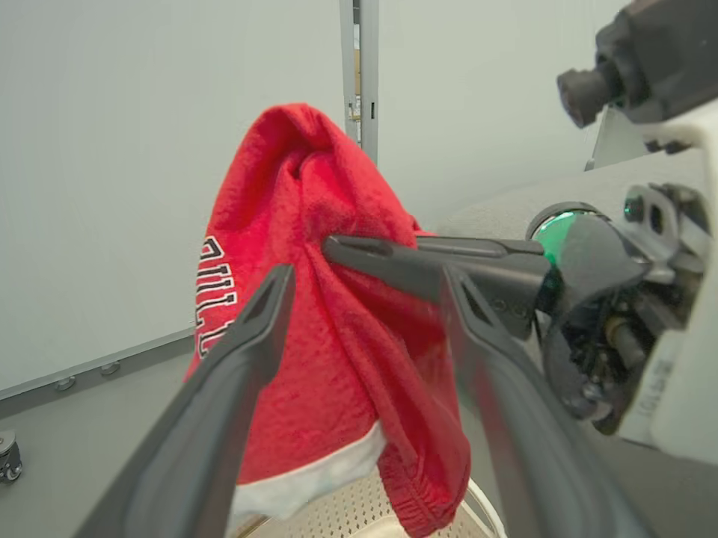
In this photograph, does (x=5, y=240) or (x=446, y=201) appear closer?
(x=5, y=240)

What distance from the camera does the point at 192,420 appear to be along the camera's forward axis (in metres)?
0.063

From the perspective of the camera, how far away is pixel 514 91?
102.8 cm

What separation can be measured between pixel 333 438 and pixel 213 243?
9.5cm

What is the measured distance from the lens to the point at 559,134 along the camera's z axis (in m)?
1.203

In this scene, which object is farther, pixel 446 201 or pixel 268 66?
pixel 446 201

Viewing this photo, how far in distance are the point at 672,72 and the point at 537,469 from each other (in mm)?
109

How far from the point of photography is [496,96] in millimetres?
1004

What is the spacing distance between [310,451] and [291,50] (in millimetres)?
756

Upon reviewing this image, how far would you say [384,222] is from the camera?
0.147m

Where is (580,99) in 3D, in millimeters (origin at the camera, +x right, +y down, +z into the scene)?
(69, -53, 115)

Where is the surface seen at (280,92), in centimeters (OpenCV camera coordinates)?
(-15.4, -34.7, 72.5)

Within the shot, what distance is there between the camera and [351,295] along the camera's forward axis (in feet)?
0.478

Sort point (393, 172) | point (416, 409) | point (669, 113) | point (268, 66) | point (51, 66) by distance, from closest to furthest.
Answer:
point (669, 113) → point (416, 409) → point (51, 66) → point (268, 66) → point (393, 172)

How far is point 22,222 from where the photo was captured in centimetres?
59.1

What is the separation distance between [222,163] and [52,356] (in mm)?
511

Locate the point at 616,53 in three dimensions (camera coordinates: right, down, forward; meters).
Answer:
(0.076, -0.064, 0.107)

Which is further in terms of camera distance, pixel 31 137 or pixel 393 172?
pixel 393 172

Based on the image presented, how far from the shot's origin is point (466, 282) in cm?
10.7

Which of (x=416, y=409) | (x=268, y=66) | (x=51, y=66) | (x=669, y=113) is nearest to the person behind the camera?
(x=669, y=113)

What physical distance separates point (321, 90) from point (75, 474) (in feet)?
2.846

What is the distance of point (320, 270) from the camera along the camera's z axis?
0.146m

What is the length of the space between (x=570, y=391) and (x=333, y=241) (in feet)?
0.327
